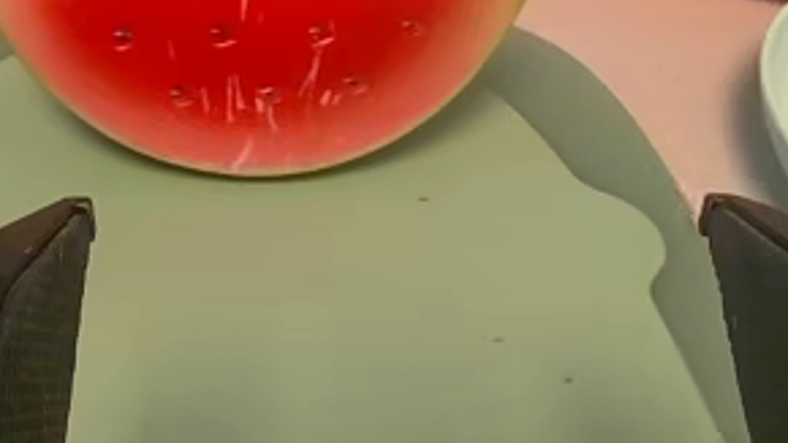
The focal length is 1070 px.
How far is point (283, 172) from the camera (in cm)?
26.7
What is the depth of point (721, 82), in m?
0.32
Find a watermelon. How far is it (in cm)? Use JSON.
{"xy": [232, 47], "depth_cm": 25.9}
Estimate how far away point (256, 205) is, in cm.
26.6
